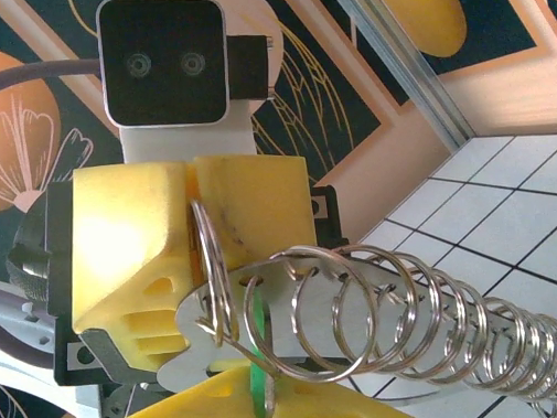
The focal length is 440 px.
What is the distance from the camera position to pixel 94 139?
692 millimetres

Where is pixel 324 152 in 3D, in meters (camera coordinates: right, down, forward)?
(0.079, -0.096, 0.764)

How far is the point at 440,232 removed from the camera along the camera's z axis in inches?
23.10

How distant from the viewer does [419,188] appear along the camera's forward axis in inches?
28.87

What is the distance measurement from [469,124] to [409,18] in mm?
209

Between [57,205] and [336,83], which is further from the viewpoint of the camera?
[336,83]

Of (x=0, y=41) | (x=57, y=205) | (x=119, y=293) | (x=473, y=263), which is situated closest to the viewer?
(x=119, y=293)

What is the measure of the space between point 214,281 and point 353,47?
2.461 feet

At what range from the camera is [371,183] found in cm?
78.3

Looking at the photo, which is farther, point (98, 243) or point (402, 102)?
point (402, 102)

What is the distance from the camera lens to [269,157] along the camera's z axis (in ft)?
0.271

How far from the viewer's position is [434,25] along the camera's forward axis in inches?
25.97

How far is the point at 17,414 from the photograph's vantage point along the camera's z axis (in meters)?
0.716

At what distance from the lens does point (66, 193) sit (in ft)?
0.446

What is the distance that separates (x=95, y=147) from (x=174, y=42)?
60.8 centimetres

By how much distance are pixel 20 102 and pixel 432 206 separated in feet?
2.131

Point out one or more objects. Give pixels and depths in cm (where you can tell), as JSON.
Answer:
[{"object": "keyring", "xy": [400, 314]}, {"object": "key", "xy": [255, 389], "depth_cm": 7.7}]

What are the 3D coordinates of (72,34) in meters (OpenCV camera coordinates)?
(-0.318, -0.268, 0.665)
